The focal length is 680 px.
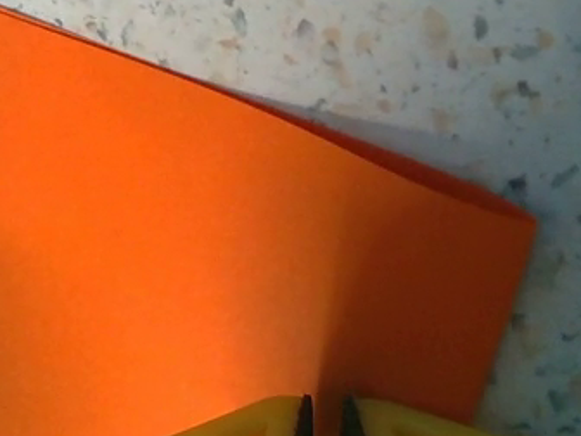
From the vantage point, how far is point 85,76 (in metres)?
0.102

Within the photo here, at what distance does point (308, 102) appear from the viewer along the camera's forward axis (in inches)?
3.39

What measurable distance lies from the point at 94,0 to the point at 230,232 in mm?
40

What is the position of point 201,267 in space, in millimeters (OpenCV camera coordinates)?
(-13, 7, 100)

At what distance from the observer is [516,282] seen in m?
0.078

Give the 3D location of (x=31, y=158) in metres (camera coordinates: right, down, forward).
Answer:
(-0.042, -0.010, 0.112)

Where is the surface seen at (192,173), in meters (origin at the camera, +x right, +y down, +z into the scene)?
(-0.014, -0.006, 0.096)

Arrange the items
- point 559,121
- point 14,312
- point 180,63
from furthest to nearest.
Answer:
point 14,312, point 180,63, point 559,121

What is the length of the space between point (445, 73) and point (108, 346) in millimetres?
71

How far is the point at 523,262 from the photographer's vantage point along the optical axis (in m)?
0.077

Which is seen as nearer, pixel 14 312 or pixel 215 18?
pixel 215 18

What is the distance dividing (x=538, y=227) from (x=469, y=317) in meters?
0.014

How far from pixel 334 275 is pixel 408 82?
27 mm

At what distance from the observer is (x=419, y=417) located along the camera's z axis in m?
0.083

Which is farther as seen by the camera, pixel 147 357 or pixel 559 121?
pixel 147 357

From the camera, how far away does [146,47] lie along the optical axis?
0.316ft

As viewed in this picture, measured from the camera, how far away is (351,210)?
8.5cm

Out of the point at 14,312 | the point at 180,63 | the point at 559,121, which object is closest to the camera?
the point at 559,121

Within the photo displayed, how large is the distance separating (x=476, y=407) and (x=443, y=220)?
0.079 ft

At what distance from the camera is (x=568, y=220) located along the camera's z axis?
0.243 feet

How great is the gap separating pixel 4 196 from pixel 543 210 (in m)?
0.088

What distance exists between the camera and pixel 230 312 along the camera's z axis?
0.099 metres

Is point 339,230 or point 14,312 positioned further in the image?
point 14,312
